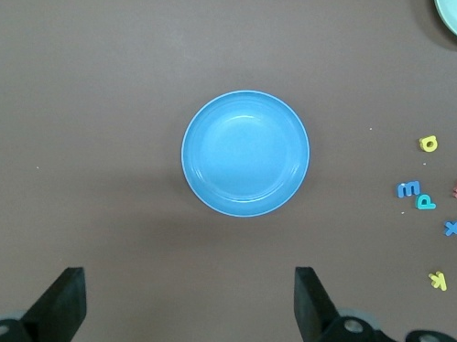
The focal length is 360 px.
Operator: Grasp planning: width of the blue plate @ column 245, row 151?
Robot: I'd estimate 19.7 cm.
